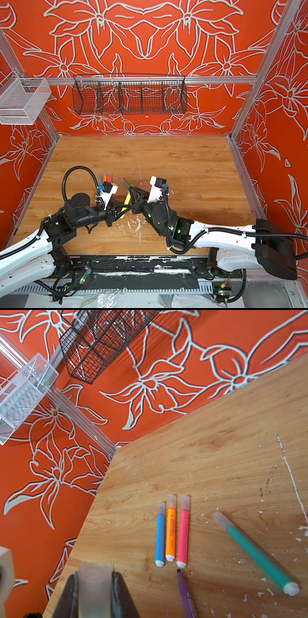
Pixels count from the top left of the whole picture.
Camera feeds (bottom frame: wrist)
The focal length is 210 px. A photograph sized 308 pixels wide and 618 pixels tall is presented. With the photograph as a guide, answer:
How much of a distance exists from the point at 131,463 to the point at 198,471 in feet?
0.907

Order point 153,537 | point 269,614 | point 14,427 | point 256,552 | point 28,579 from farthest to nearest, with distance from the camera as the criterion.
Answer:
point 28,579, point 14,427, point 153,537, point 256,552, point 269,614

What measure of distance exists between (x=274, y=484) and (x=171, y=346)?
0.397m

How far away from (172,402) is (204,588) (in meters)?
0.503

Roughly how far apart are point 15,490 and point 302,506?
65.3 centimetres

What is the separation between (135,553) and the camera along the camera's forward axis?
0.450 m

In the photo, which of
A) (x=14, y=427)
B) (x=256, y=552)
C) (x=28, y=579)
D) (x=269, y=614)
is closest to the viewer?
(x=269, y=614)

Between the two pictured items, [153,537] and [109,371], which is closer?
[153,537]

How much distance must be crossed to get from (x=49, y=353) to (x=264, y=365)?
1.984 ft

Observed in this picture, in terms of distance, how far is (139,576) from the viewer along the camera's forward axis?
1.333ft

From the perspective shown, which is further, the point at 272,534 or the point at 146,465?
the point at 146,465

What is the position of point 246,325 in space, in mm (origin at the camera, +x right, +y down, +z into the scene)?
(188, -281, 522)

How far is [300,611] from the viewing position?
268 mm

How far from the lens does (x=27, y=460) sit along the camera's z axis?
23.95 inches

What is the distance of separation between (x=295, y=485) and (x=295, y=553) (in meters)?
0.094

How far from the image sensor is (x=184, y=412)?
0.706 metres

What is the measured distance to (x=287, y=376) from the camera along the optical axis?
19.86 inches

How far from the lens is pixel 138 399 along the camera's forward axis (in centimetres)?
70.5

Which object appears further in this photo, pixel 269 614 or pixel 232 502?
pixel 232 502

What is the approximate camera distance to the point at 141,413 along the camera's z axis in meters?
0.747

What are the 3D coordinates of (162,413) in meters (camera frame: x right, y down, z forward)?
(0.021, -0.160, 0.726)

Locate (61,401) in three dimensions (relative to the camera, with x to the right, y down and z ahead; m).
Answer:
(-0.359, -0.231, 0.749)

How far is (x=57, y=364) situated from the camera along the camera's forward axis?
2.041 ft
